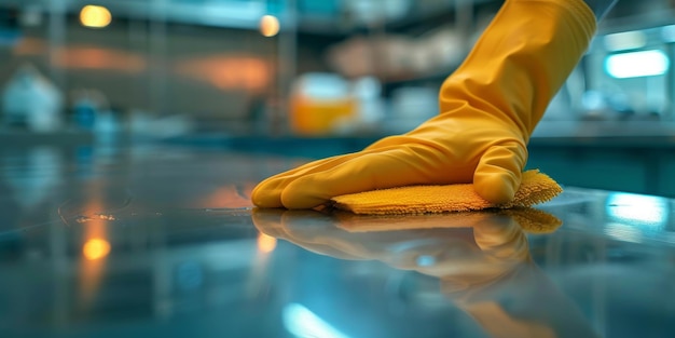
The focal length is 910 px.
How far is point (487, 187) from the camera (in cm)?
64.2
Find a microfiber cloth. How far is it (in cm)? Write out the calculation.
Position in the image: (444, 198)
Opposite edges: (334, 206), (561, 189)
Span in pixels = √((561 − 334)² + (206 − 189)²) = 228 px
Physical span ≈ 16.5 cm
Depth = focal length × physical span / span in pixels = 910 × 16.5 / 228 = 65.9 cm
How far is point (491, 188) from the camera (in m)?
0.640
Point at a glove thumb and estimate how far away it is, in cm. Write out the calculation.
Position in the image: (500, 172)
Opposite edges: (486, 200), (515, 142)
Span in pixels = √((515 − 486)² + (200 − 142)²) = 65 px
Physical span ≈ 4.6 cm
Depth = focal length × physical span / span in pixels = 910 × 4.6 / 65 = 64.4 cm
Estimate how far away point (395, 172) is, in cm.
69.4
